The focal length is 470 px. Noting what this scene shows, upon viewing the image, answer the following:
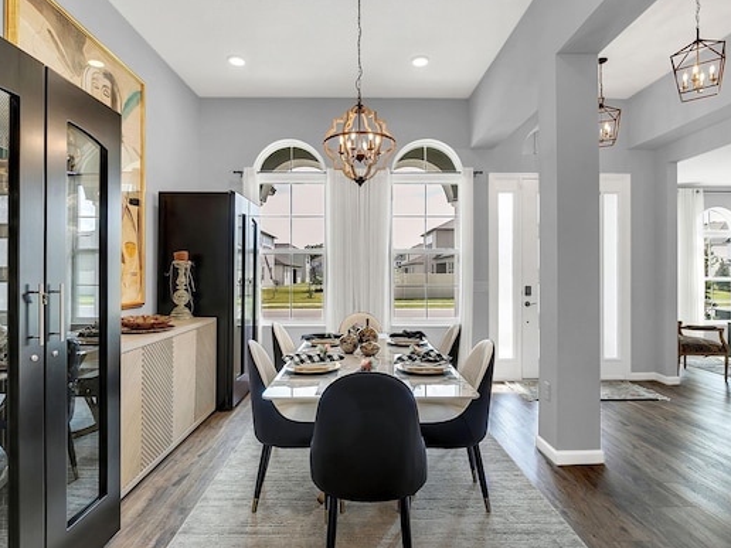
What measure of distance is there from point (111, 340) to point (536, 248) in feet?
14.9

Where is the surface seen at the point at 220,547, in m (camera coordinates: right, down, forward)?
(-0.65, 1.21, 2.08)

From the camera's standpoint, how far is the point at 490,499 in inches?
100

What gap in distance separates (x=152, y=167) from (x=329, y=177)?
187 cm

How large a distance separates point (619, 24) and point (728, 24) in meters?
1.91

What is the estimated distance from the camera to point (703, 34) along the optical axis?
388 cm

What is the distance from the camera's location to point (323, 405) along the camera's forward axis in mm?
1768

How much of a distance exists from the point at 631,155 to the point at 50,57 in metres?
5.54

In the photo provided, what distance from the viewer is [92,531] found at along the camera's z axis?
1.93m

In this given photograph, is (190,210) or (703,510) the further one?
(190,210)

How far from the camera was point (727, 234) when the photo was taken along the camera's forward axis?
7.77m

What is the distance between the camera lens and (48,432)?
166 cm

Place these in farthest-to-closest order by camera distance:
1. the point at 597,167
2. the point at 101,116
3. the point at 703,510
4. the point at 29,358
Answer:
1. the point at 597,167
2. the point at 703,510
3. the point at 101,116
4. the point at 29,358

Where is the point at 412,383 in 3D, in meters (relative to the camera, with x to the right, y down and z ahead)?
(0.23, 0.53, 2.28)

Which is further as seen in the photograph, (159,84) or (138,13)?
(159,84)

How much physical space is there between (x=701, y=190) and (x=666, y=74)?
13.2 feet

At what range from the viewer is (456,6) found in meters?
3.45

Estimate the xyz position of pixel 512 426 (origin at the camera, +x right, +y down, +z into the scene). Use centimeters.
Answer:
(117, 122, 377)

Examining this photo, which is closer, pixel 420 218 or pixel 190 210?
pixel 190 210

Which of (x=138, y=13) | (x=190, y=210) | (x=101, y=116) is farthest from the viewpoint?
(x=190, y=210)

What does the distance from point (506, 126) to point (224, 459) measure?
12.2ft

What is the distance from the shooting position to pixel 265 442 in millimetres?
2391

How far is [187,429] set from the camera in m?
3.46
